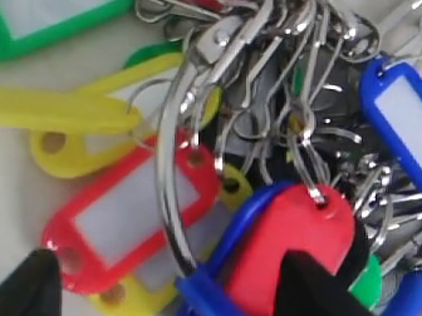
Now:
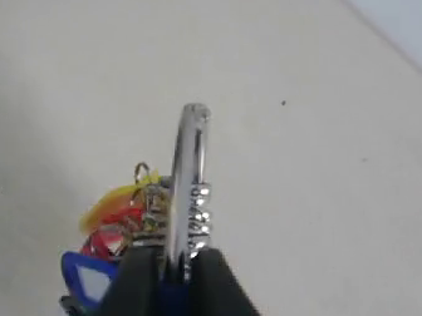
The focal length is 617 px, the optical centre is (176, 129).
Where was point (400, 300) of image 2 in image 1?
out of view
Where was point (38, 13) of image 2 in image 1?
out of view
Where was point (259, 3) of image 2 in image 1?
out of view
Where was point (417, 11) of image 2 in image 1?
out of view
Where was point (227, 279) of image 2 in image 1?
on the gripper
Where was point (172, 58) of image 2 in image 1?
out of view
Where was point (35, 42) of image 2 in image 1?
out of view
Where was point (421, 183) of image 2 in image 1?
out of view
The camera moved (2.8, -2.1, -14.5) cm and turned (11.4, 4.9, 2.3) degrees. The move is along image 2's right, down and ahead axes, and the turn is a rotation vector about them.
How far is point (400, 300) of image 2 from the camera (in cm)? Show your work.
Match in image 1: out of view, so can't triangulate
Depth by eye ≈ 34.1 cm
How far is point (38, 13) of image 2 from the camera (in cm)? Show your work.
Match in image 1: out of view, so can't triangulate
Depth by eye ≈ 33.0 cm
